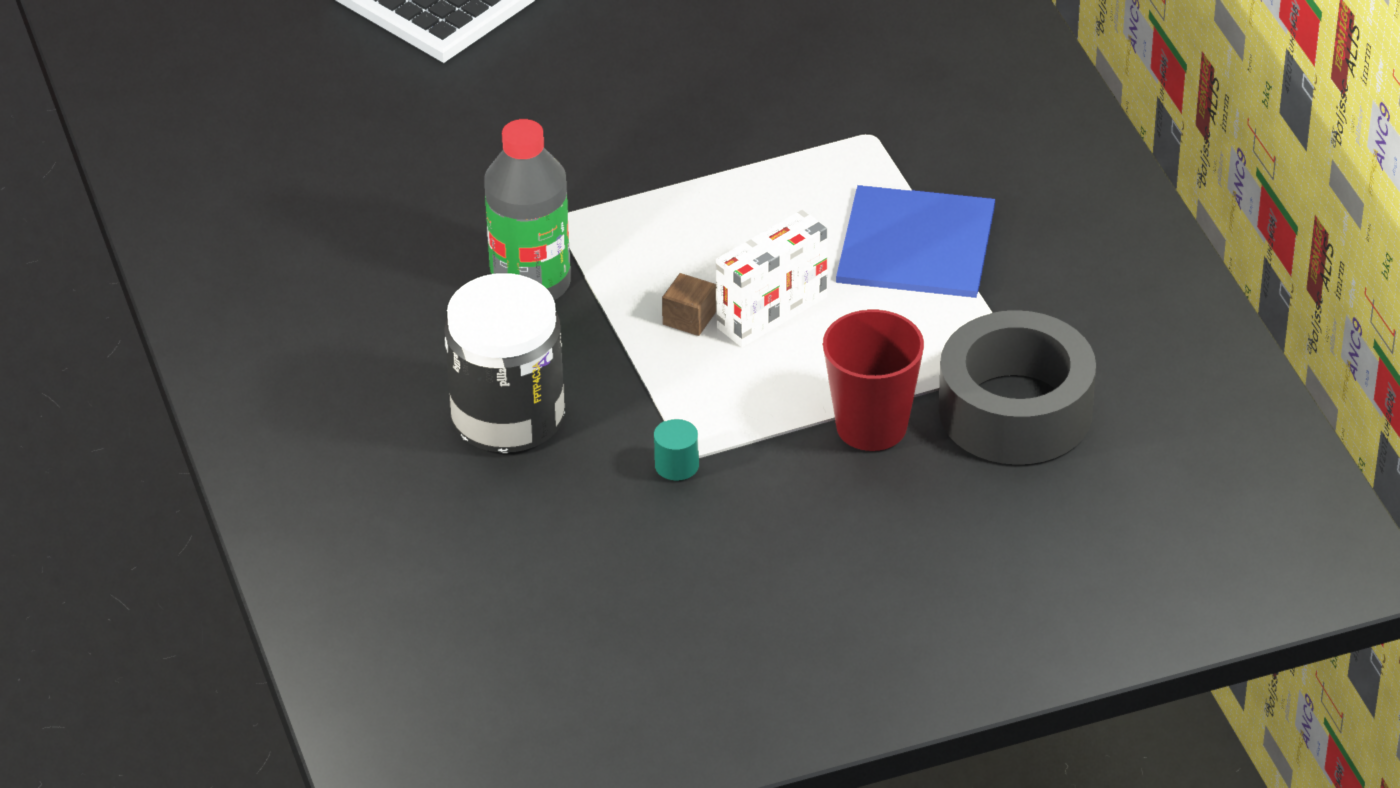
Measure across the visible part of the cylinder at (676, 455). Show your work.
Real size ≈ 4.3 cm
Edges: (676, 419), (676, 479)
Size in the image = 479 − 419 = 60 px
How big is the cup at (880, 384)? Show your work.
Real size ≈ 10.1 cm
Edges: (867, 309), (891, 446)
Size in the image = √((891 − 867)² + (446 − 309)²) = 139 px
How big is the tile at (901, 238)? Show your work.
Real size ≈ 10.7 cm
Edges: (846, 233), (985, 248)
Size in the image = √((985 − 846)² + (248 − 233)²) = 140 px
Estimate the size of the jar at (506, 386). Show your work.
Real size ≈ 12.9 cm
Edges: (498, 274), (511, 451)
Size in the image = √((511 − 498)² + (451 − 274)²) = 177 px
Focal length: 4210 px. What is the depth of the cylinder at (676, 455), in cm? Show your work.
Distance from the camera = focal length × real size ÷ size in the image = 4210 × 4.3 ÷ 60 = 301.7 cm
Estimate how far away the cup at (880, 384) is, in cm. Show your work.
Distance from the camera = focal length × real size ÷ size in the image = 4210 × 10.1 ÷ 139 = 305.9 cm
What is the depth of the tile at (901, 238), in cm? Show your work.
Distance from the camera = focal length × real size ÷ size in the image = 4210 × 10.7 ÷ 140 = 321.8 cm
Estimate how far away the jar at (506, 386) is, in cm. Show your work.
Distance from the camera = focal length × real size ÷ size in the image = 4210 × 12.9 ÷ 177 = 306.8 cm
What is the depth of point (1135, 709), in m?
2.90
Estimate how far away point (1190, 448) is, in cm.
305.2
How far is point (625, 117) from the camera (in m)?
3.33
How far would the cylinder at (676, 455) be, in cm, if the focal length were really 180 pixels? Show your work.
Distance from the camera = focal length × real size ÷ size in the image = 180 × 4.3 ÷ 60 = 12.9 cm
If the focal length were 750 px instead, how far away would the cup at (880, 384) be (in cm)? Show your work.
Distance from the camera = focal length × real size ÷ size in the image = 750 × 10.1 ÷ 139 = 54.5 cm
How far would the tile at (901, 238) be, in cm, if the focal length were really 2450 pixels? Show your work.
Distance from the camera = focal length × real size ÷ size in the image = 2450 × 10.7 ÷ 140 = 187.2 cm
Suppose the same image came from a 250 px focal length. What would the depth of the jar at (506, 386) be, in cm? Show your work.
Distance from the camera = focal length × real size ÷ size in the image = 250 × 12.9 ÷ 177 = 18.2 cm
